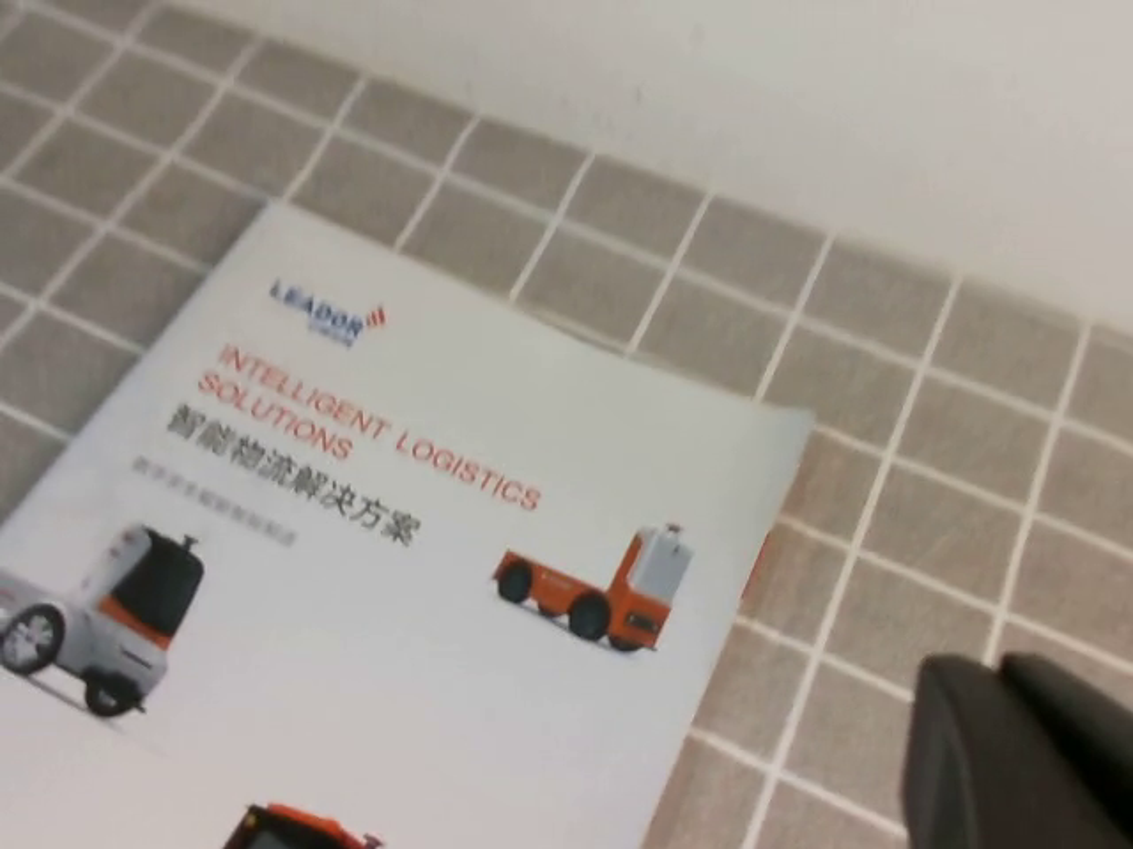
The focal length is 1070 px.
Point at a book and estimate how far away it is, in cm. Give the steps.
Position in the image: (386, 561)
Edge pixels: (40, 482), (681, 738)
Size in the image = sqrt((681 - 40)**2 + (738 - 482)**2) = 690 px
True size ~ 21.1 cm
Distance from the camera = focal length * true size / size in the image = 1070 * 21.1 / 690 = 32.7 cm
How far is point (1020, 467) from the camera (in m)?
0.365
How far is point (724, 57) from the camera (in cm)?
36.2
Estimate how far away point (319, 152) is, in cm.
41.1
